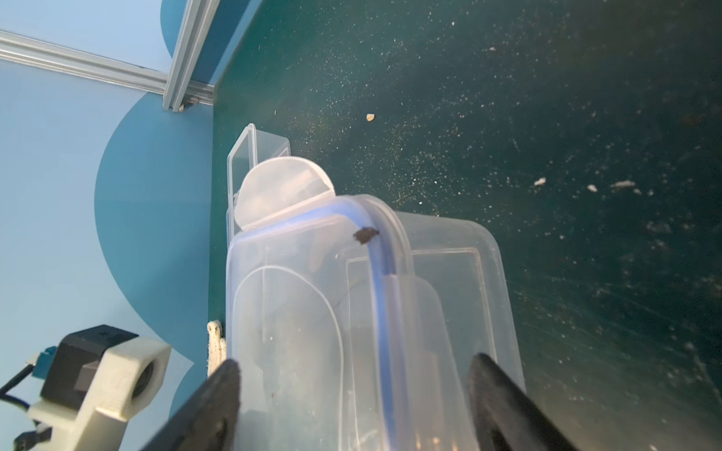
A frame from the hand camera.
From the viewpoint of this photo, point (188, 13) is 405 millimetres away.
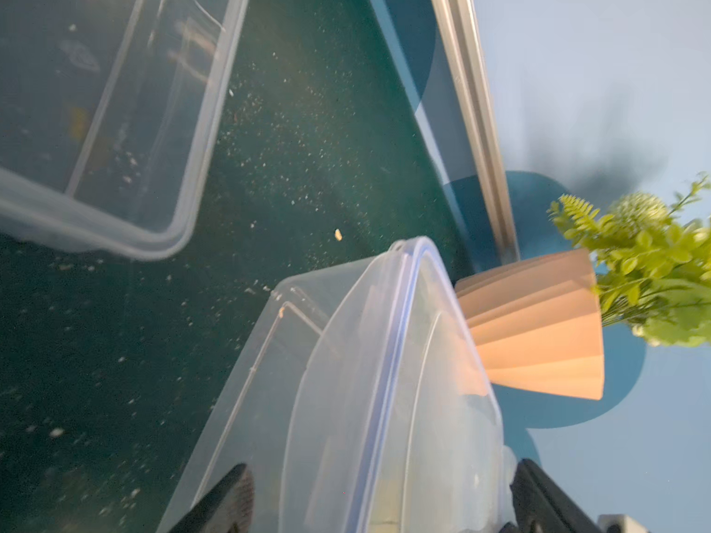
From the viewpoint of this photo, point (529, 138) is 415 millimetres away.
